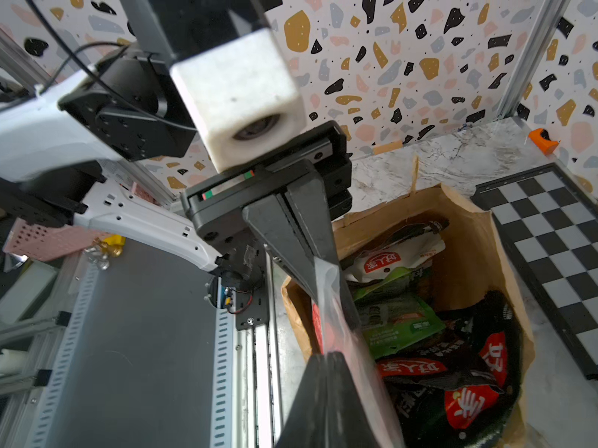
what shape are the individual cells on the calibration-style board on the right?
The cells are square.

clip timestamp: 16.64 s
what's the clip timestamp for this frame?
The clip timestamp is 16.64 s.

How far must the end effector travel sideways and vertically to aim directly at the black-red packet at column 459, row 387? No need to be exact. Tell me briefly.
12 centimetres right and 14 centimetres down should do it.

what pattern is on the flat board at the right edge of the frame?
It has a black and white checkerboard pattern.

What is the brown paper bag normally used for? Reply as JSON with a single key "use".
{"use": "holding and carrying items such as groceries"}

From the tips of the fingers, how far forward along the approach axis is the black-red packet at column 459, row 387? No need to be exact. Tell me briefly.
The black-red packet at column 459, row 387: 8 centimetres.

